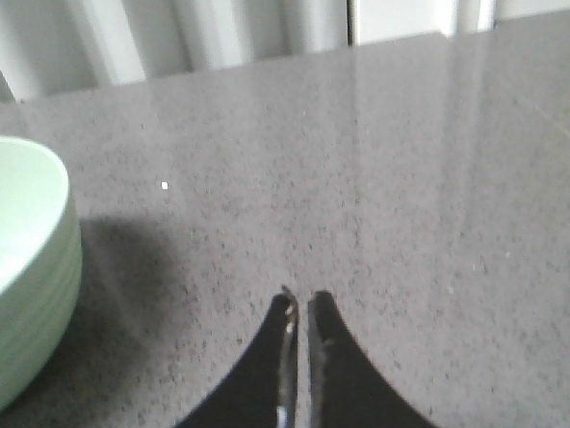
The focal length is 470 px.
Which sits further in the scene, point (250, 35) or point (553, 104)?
point (250, 35)

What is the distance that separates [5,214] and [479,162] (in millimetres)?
351

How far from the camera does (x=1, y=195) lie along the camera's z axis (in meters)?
0.313

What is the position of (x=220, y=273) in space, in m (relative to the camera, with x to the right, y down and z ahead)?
(-0.043, 0.040, 0.319)

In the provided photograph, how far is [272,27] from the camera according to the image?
0.609 m

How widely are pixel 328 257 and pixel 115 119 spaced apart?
33.4 cm

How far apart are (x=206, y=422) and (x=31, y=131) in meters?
0.547

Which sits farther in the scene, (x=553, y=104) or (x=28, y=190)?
(x=553, y=104)

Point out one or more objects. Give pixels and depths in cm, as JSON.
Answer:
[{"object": "bowl", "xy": [23, 267], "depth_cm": 20.3}]

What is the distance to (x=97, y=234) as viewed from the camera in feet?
1.216

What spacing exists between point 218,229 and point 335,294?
111 mm

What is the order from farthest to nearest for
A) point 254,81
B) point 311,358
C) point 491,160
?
point 254,81 → point 491,160 → point 311,358

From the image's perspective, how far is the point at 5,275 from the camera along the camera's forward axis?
32.3 centimetres

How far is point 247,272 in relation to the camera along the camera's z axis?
12.48 inches

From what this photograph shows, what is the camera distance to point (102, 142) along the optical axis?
1.609 ft

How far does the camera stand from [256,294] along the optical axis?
0.301 m

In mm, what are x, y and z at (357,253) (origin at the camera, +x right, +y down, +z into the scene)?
(49, 26, 318)

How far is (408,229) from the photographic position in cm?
32.9
